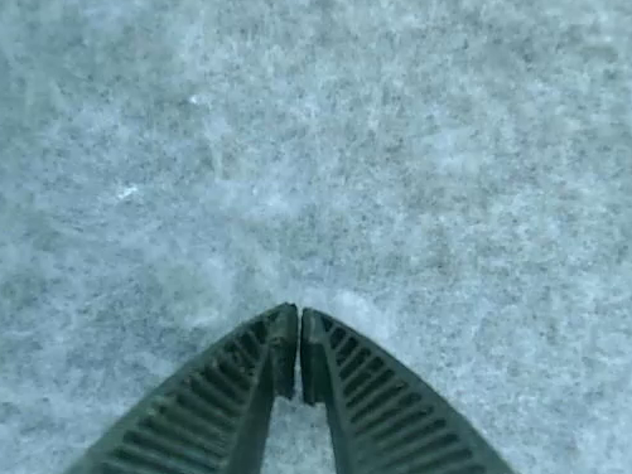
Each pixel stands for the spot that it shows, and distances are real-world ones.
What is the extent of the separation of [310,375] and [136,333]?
0.157 feet

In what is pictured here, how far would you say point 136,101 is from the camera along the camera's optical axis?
5.66 inches

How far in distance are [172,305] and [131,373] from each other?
1.8 cm

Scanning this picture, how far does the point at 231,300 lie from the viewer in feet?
0.450

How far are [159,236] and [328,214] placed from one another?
0.041 metres

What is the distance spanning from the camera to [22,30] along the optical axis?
0.147m

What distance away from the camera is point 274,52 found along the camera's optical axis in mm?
143

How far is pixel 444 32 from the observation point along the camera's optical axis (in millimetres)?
141

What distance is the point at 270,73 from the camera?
143 millimetres

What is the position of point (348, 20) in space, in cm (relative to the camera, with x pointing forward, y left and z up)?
(14.3, -0.8, 5.5)

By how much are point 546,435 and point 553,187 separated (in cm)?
5.8

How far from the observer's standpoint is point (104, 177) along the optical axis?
0.467 feet

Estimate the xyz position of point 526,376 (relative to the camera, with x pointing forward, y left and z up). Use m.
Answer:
(0.131, -0.049, -0.032)

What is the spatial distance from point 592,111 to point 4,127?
5.75 inches

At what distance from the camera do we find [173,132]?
0.142 meters

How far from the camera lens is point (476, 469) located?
0.267ft

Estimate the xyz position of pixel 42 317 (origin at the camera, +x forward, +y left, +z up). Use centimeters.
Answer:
(13.9, 6.5, -1.9)

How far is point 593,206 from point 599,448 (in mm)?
56
